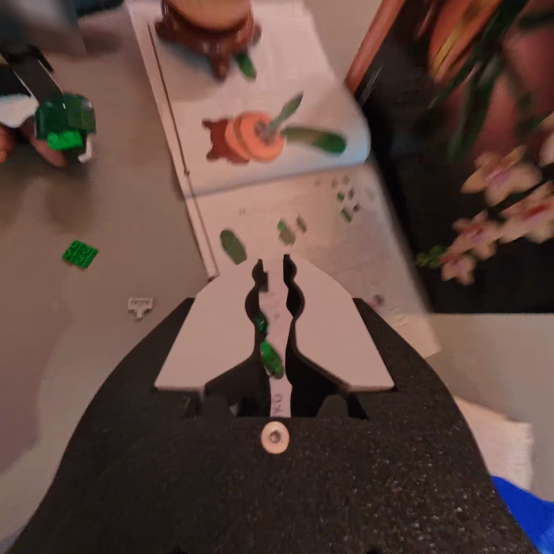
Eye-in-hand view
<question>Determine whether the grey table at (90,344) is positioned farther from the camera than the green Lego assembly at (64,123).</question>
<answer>Yes.</answer>
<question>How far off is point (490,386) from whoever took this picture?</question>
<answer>The depth is 21.7 centimetres.</answer>
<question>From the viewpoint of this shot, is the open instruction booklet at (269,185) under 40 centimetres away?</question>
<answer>Yes.</answer>
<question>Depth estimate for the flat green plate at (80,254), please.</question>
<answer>Roughly 17.2 centimetres from the viewpoint.</answer>
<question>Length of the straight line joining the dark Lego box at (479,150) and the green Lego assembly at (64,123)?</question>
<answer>My estimate is 25.0 centimetres.</answer>
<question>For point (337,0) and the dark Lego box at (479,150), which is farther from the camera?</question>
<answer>Point (337,0) is the more distant one.</answer>
